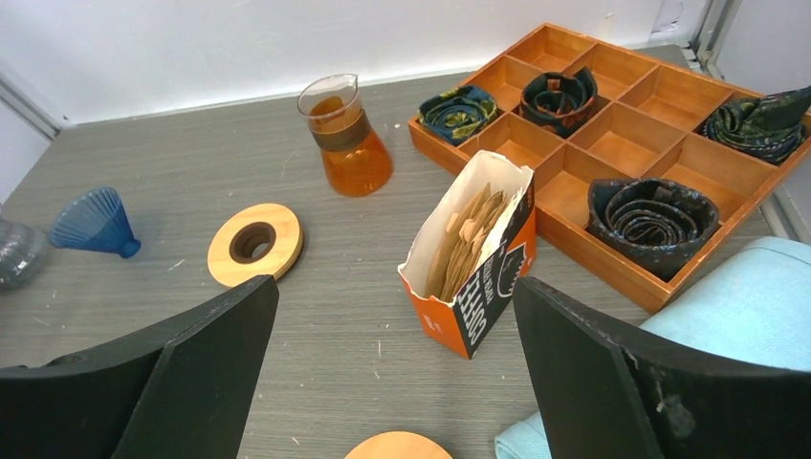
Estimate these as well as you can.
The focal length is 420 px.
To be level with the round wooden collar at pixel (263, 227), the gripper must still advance 25.4 cm.
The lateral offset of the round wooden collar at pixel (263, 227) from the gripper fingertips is 16.6 cm left.
